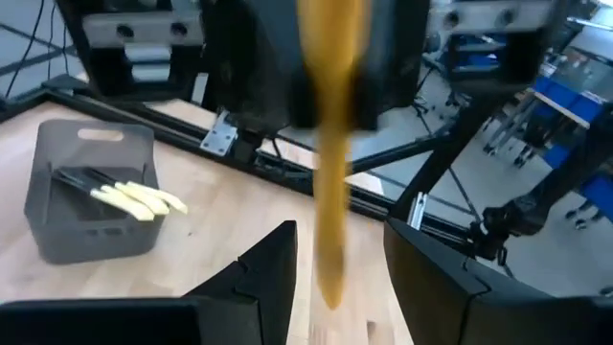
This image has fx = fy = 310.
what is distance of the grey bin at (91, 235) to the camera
About 33.9 cm.
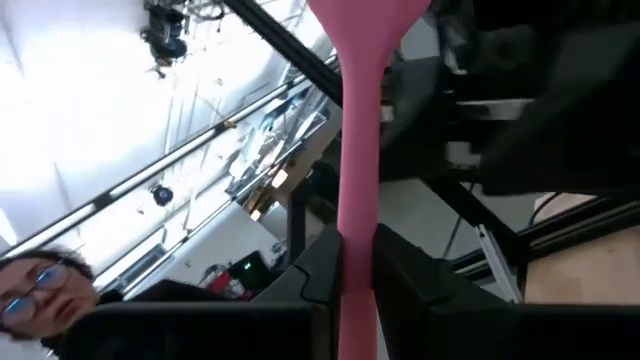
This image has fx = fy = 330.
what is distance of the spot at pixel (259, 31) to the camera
About 59.4 cm.
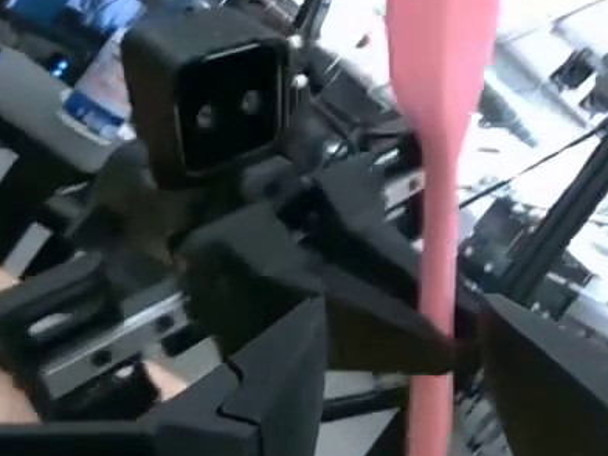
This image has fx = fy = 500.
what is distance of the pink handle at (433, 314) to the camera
About 13.2 cm.
